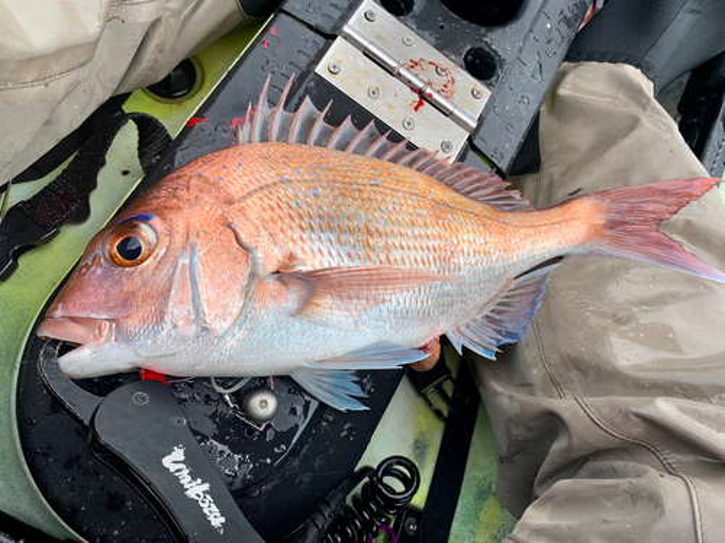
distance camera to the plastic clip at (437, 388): 45.6 cm
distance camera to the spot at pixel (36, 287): 36.6 cm
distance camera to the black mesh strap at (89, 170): 36.1 cm
